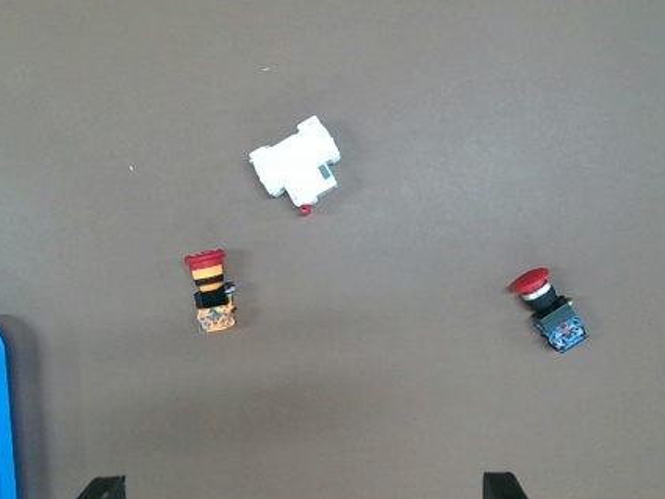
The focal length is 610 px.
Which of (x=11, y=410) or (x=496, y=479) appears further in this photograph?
(x=11, y=410)

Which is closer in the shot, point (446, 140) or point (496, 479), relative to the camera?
point (496, 479)

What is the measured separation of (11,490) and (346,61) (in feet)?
1.760

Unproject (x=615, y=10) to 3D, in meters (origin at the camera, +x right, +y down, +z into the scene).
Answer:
(0.274, -0.231, 0.581)

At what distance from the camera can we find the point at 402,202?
59.8cm

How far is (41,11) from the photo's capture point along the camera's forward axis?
61.3cm

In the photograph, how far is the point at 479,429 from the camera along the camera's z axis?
1.961ft

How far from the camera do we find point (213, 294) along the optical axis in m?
0.581

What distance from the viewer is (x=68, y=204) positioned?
2.020ft

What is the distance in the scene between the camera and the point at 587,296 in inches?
23.19

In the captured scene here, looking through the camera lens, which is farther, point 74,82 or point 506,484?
point 74,82

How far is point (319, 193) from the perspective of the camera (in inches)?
22.37

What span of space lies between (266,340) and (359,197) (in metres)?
0.169

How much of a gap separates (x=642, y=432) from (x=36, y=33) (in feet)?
2.378

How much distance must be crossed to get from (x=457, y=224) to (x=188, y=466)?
0.367m

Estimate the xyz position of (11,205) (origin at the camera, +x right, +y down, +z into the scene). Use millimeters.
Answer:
(-325, -44, 619)

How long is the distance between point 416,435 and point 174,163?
14.36 inches

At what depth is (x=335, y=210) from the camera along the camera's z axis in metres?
0.602

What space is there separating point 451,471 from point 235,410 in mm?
226

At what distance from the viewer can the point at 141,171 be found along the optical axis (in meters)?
0.611

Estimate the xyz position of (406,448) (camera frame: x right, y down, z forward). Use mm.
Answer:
(74, 200, 602)
